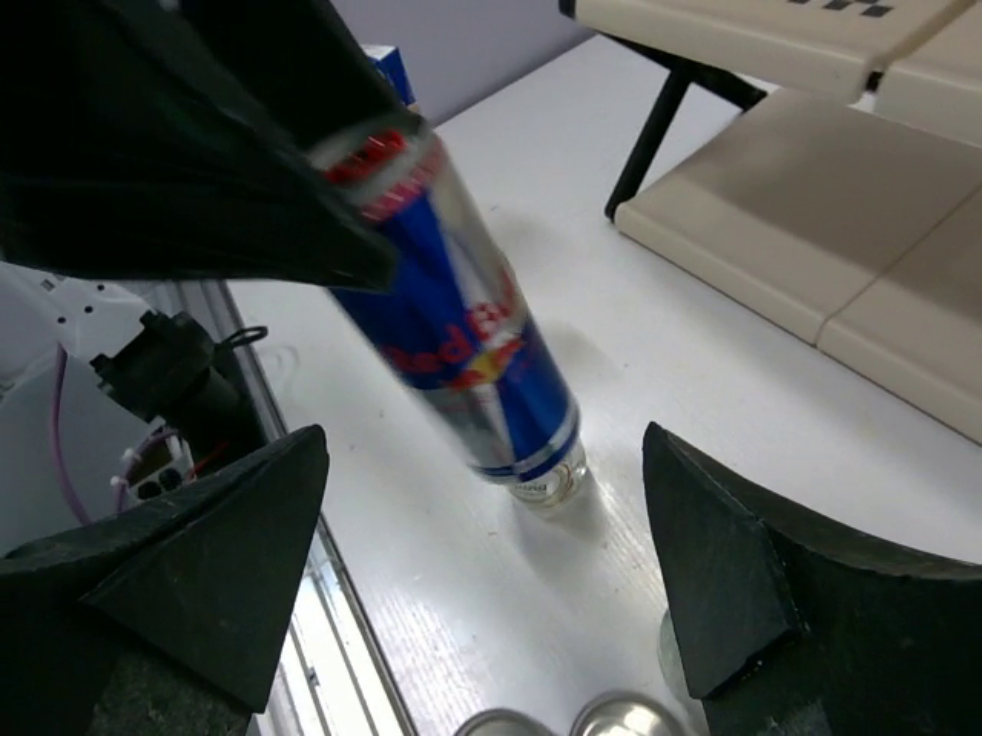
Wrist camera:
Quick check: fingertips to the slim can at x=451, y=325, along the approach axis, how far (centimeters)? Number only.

4

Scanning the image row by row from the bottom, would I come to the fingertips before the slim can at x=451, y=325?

yes

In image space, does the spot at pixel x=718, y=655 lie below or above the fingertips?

below

